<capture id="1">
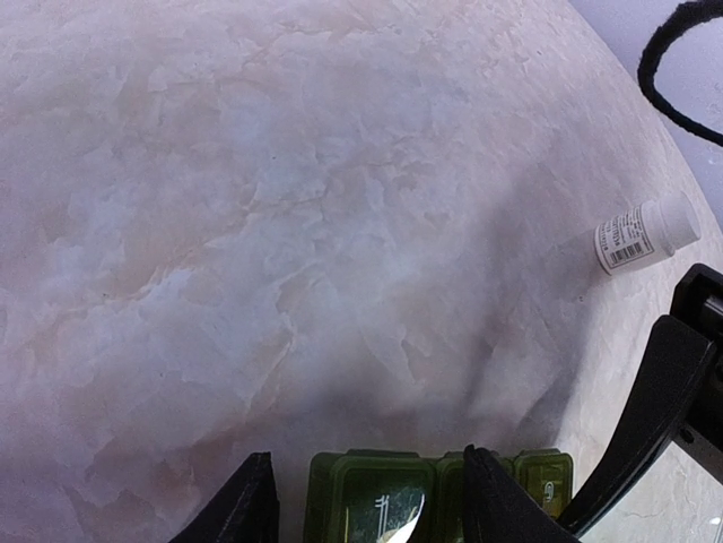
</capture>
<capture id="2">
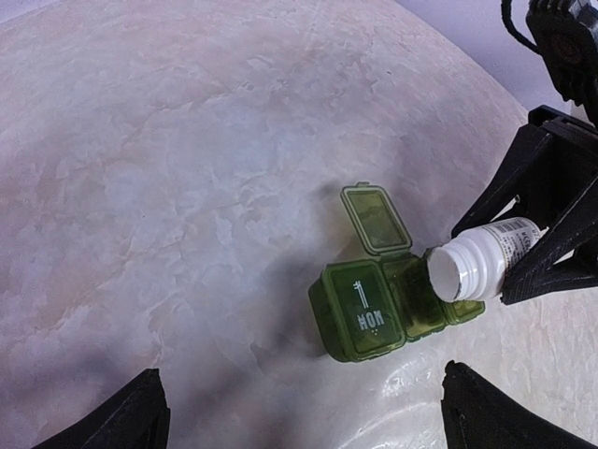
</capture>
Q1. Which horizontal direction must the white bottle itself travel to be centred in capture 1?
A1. Left.

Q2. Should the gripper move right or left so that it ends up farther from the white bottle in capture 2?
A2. Left.

